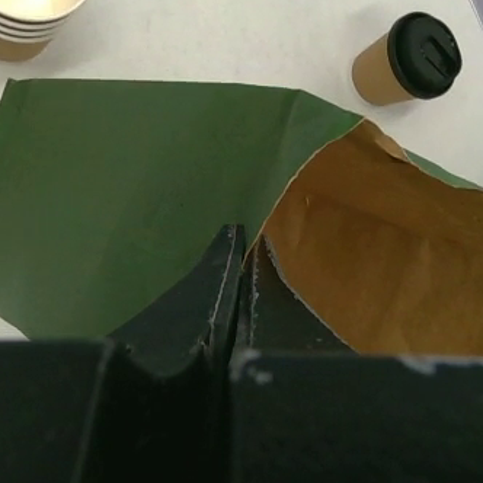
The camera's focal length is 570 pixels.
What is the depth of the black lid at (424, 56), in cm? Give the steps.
Real size ~ 8.6 cm
Edges: (404, 16), (443, 94)
Size in pixels = sqrt((443 - 404)**2 + (94 - 16)**2) = 87 px
Depth = focal length * real size / size in pixels = 570 * 8.6 / 87 = 56.3 cm
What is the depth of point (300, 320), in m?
0.086
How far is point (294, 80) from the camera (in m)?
0.612
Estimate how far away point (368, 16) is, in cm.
67.5
